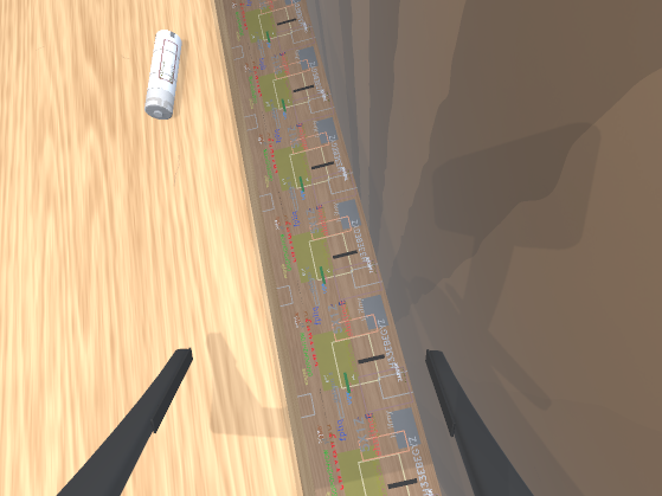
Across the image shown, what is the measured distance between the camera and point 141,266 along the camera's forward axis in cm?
19.1

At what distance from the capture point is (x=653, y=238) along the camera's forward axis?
0.314 ft

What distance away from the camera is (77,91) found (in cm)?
22.5

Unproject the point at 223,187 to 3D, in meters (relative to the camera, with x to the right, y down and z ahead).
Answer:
(-0.057, -0.032, 0.199)

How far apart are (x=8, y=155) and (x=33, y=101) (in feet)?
0.122

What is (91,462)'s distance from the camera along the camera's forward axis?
10.9cm

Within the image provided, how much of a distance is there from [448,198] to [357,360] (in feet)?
2.339

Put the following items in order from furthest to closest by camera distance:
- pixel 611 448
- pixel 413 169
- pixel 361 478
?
pixel 361 478 > pixel 413 169 > pixel 611 448

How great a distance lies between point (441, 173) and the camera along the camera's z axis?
9.92 inches

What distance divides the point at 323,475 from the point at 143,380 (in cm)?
80.0

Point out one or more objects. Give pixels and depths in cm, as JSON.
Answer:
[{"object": "battery", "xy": [164, 75], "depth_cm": 20.5}]

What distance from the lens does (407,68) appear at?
0.265 meters

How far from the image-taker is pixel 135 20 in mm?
235

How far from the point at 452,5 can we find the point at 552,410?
0.189 meters

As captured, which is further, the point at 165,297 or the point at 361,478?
the point at 361,478

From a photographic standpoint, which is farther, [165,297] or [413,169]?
[413,169]

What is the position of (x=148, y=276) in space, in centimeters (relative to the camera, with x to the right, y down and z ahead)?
(-9.2, 1.4, 19.0)

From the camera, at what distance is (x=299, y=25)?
1.170 m
